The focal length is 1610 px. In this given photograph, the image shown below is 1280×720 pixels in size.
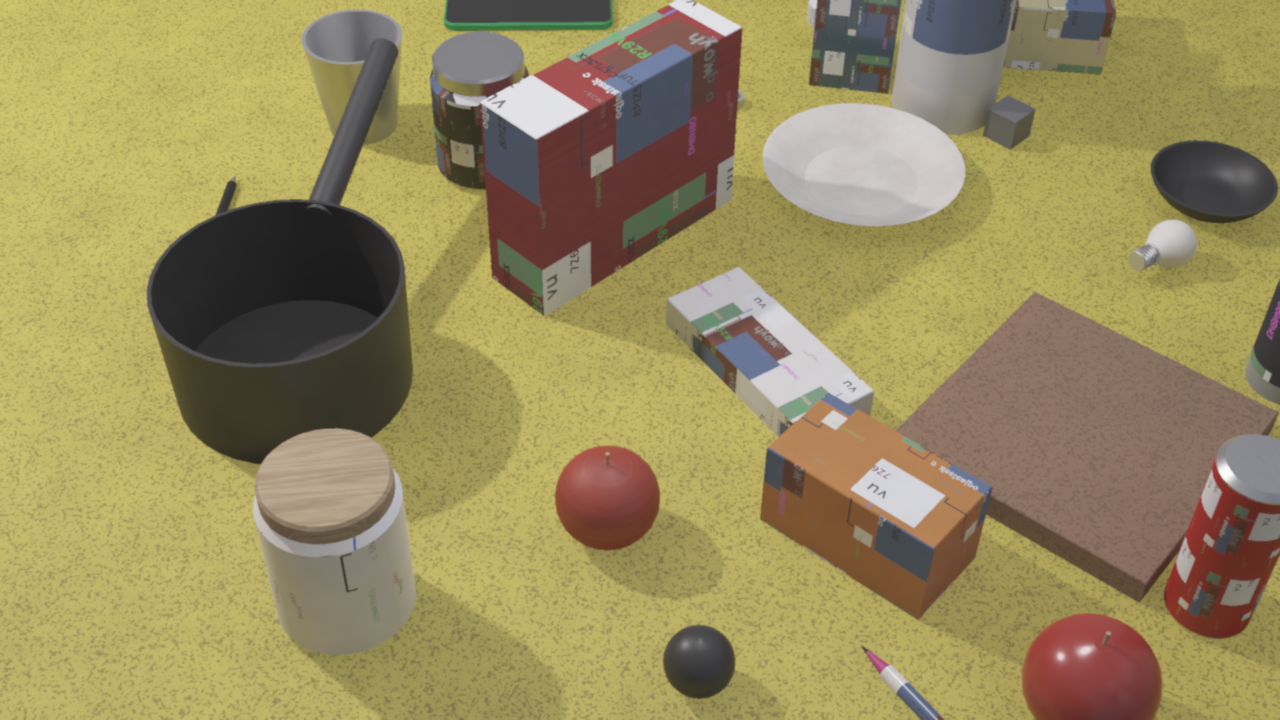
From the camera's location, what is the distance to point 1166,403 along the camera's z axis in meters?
1.10

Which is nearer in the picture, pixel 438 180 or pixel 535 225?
pixel 535 225

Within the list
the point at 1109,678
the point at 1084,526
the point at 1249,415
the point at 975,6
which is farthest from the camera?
the point at 975,6

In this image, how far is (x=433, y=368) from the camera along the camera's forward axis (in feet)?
3.77

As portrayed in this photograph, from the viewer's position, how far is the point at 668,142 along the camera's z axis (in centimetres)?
118.6

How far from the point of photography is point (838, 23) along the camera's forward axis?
1360mm

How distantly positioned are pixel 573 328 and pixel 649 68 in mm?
196

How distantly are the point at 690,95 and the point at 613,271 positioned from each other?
5.76 inches

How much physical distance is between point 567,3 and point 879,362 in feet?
1.72

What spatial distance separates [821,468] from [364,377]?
30.6 cm

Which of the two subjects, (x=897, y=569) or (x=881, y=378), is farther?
(x=881, y=378)

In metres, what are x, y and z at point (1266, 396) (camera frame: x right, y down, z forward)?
(0.443, 0.026, 1.135)

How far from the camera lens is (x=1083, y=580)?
1.02m

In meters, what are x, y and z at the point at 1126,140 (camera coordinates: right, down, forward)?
(0.411, -0.185, 1.356)

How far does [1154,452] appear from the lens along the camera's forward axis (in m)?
1.07

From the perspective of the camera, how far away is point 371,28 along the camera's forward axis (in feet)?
4.37

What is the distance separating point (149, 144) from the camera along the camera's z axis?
1335mm
